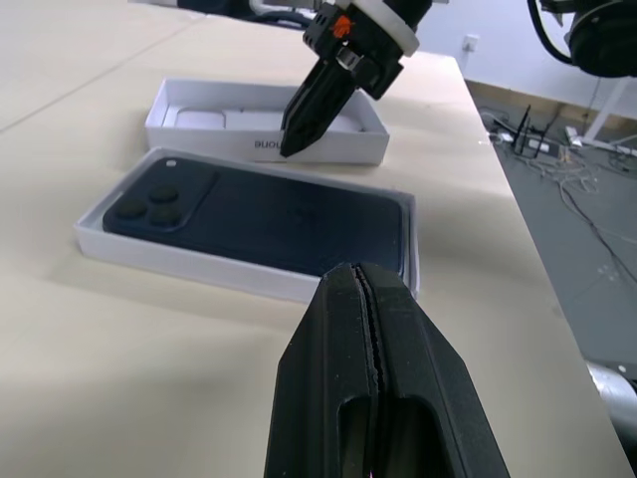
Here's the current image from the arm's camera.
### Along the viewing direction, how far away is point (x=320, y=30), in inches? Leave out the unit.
9.6

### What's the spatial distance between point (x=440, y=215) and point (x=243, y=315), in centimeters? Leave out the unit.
16.2

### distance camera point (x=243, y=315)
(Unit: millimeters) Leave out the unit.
185

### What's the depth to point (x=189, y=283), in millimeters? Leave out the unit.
195

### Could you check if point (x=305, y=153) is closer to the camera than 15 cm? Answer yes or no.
no

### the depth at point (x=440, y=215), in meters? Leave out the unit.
0.278

